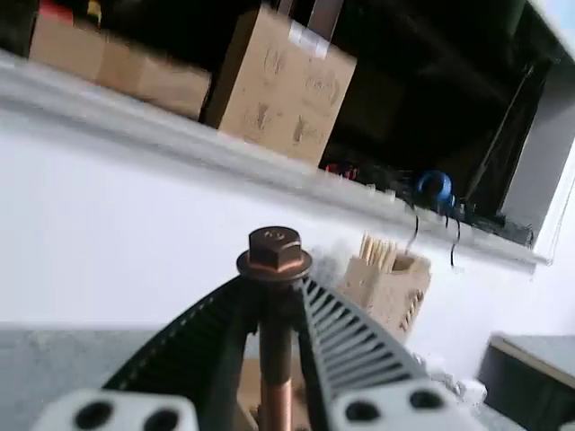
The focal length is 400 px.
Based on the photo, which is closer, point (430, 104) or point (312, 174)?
point (312, 174)

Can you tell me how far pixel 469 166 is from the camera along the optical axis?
3.242 feet

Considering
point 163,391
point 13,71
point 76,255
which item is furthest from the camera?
point 76,255

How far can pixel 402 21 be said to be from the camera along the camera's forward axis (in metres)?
0.68

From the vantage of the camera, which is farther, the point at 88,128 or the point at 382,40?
the point at 382,40

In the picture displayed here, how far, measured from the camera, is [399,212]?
2.257ft

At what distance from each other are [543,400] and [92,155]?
1103mm

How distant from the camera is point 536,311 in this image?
1.15m

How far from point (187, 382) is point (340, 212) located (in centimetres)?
59.1

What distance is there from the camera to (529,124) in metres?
1.00

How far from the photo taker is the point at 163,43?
51.9 centimetres

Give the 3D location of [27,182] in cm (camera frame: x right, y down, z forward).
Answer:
(-25.4, -3.2, 39.8)

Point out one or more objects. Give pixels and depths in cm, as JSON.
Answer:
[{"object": "bolt", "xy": [273, 256], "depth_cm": 11.4}]

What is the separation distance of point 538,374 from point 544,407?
0.07 m

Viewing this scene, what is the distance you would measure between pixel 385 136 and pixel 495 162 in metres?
0.32

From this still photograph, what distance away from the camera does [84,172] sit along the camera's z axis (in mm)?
425

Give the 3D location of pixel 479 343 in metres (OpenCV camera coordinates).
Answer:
(0.470, 0.312, 0.994)

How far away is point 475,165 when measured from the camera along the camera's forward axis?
100.0 centimetres
